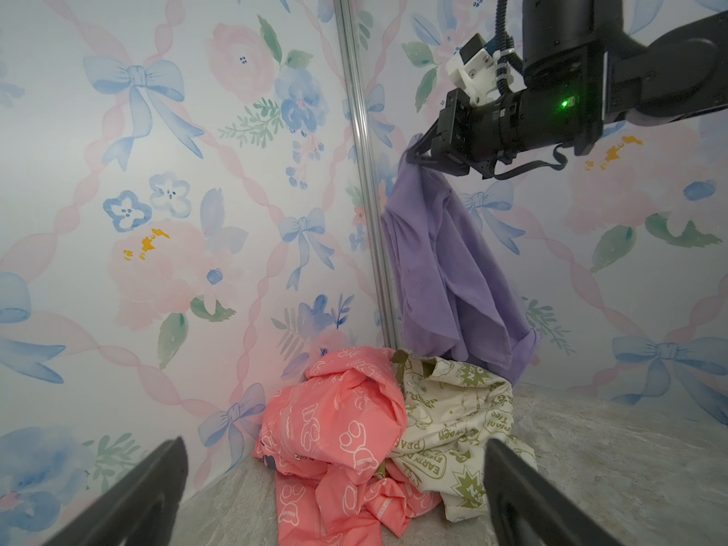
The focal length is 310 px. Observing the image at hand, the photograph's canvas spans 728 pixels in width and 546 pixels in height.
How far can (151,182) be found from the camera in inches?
18.76

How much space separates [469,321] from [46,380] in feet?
1.925

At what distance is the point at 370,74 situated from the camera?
0.816m

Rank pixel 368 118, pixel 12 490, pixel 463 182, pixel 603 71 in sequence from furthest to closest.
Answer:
pixel 368 118 > pixel 463 182 > pixel 12 490 > pixel 603 71

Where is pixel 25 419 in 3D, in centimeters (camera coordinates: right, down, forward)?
(-44.4, 17.9, 35.0)

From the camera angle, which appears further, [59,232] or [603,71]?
[59,232]

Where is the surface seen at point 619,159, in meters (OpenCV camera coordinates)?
(0.426, -0.178, 0.569)

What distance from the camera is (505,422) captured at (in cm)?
44.8

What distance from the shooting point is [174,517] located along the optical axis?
80mm

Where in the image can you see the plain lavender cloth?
(446, 265)

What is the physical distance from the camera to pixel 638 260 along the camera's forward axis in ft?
1.930

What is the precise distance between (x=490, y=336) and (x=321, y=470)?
303 millimetres

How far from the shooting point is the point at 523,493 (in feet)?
0.249

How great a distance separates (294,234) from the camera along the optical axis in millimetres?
700

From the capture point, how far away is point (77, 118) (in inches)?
15.89

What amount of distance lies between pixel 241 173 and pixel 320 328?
1.245 ft

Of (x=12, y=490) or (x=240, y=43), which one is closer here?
(x=12, y=490)

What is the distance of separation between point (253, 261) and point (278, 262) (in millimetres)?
63
